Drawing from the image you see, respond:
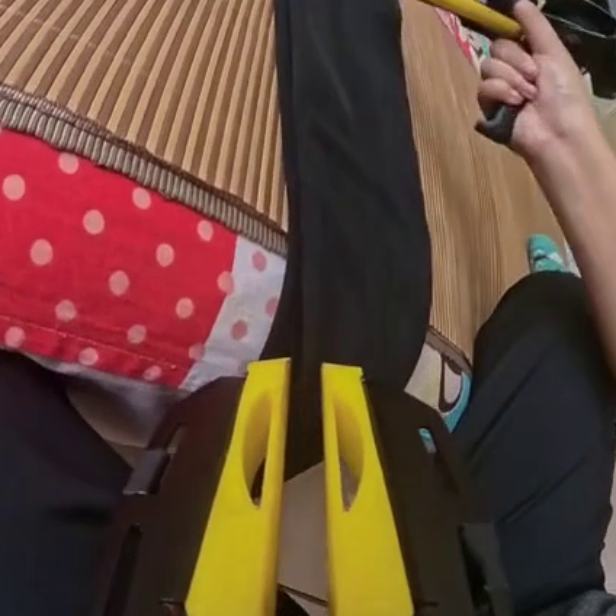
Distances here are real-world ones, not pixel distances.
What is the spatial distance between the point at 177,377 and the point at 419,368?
0.20 metres

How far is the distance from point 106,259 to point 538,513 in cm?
40.8

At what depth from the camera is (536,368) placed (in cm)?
37.4

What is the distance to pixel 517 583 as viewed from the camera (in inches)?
12.30

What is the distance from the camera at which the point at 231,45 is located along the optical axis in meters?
0.21

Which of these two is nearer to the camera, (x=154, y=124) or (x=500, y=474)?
(x=154, y=124)

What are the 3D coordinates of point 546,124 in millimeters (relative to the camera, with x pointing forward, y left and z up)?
(265, -176, 143)

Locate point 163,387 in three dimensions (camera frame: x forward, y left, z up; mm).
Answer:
(184, 68, -36)

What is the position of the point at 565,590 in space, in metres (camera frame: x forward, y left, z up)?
(0.298, -0.265, -0.273)

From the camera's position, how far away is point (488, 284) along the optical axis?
526 millimetres

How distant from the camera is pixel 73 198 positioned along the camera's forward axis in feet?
0.44

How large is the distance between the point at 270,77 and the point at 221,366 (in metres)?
0.18

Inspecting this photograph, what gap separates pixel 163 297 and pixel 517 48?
30.5 centimetres

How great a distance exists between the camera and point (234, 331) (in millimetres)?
192

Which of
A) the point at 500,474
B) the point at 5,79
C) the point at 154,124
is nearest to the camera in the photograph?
the point at 5,79

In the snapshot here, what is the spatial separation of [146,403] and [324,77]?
24.2 cm

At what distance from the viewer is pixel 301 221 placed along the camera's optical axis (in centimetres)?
21.7

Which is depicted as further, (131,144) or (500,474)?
(500,474)

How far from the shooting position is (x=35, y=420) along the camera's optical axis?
133 millimetres

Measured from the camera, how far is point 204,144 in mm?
181

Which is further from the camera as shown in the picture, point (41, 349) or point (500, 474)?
point (500, 474)

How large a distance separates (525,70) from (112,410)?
1.171 feet

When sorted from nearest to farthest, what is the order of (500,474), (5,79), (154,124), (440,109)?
(5,79) → (154,124) → (500,474) → (440,109)
